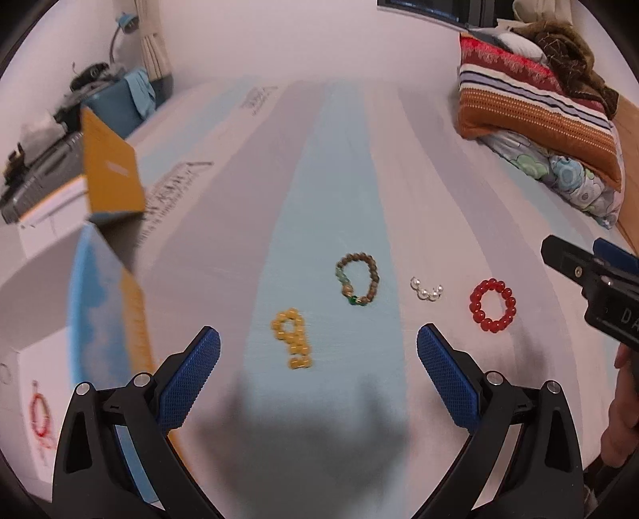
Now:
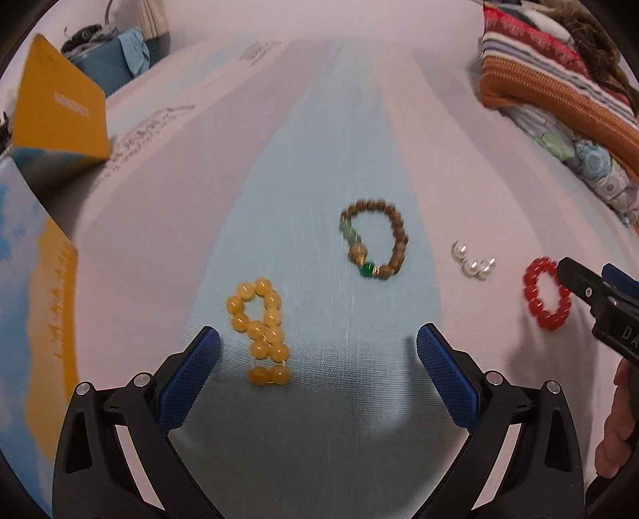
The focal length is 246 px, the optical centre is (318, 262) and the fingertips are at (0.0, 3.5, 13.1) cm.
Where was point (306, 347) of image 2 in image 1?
[320, 347]
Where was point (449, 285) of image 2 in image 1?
[408, 307]
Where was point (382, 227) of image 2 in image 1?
[363, 272]
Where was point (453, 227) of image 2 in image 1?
[415, 265]
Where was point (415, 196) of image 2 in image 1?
[388, 245]
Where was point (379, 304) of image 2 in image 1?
[361, 321]
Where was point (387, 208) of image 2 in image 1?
[366, 258]
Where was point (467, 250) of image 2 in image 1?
[420, 283]
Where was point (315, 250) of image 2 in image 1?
[321, 290]
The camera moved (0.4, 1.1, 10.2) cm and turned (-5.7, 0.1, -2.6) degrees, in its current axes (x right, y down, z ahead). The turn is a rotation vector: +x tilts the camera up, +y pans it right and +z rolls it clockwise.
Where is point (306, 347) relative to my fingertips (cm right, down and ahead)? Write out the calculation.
Match in image 1: (320, 347)
Lens distortion: too large to triangulate
Depth ≈ 12.4 cm
Right of the camera ≈ -0.6 cm
Down from the camera ≈ 4.5 cm
From the fingertips = (right, down, depth) − fingertips = (-0.6, 4.5, 12.4) − (0.0, 3.5, 13.1) = (-0.6, 1.0, -0.7) cm
Would the fingertips close on that exact spot? yes
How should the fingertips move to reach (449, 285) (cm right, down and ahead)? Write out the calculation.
Match in image 1: (408, 307)
Lens distortion: too large to triangulate
Depth ≈ 14.9 cm
Right of the camera ≈ 8.9 cm
Down from the camera ≈ 1.6 cm
From the fingertips = (right, down, depth) − fingertips = (8.9, 1.6, 14.9) − (0.0, 3.5, 13.1) = (8.9, -1.9, 1.8) cm
Would the fingertips close on that exact spot? no
